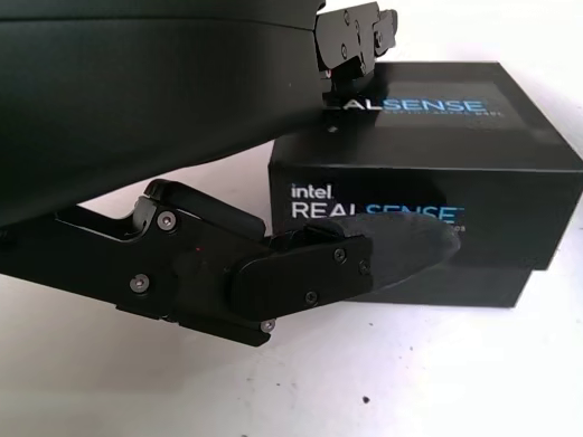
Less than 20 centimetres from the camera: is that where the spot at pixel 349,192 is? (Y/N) Y.
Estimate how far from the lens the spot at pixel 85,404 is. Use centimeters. 14.5 centimetres.
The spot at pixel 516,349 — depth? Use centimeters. 15.2 centimetres.
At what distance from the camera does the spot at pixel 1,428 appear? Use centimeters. 14.0 centimetres.
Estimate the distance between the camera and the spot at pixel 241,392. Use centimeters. 14.5 centimetres.
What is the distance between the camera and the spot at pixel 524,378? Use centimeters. 14.5 centimetres.
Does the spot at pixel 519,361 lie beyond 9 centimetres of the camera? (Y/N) Y.
